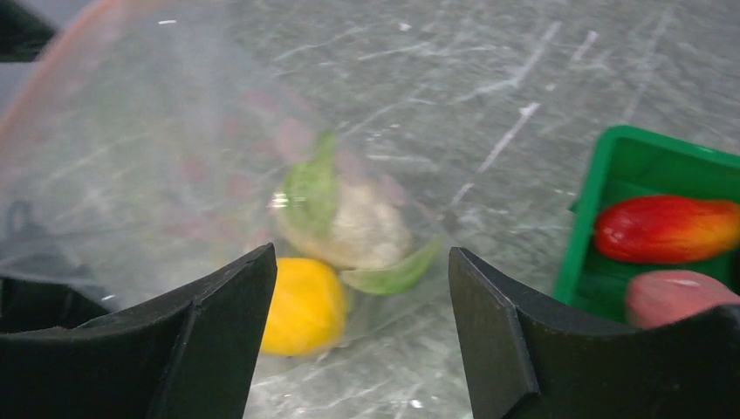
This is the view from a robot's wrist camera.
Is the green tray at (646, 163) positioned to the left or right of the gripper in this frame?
right

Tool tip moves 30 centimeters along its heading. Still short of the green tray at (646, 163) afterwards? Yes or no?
no

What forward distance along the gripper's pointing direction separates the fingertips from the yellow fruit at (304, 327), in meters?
Around 0.025 meters to go.

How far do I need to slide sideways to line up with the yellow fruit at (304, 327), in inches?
1.8 inches left, roughly.

